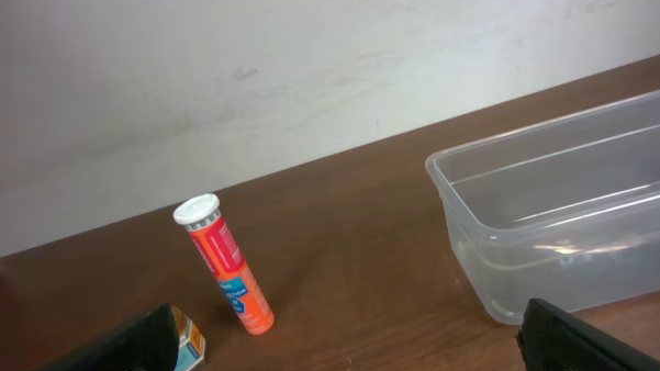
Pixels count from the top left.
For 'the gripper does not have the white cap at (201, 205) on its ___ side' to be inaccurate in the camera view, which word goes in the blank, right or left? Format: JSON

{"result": "left"}

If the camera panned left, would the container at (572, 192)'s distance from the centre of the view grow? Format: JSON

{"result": "yes"}

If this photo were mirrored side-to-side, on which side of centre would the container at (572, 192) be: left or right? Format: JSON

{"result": "left"}

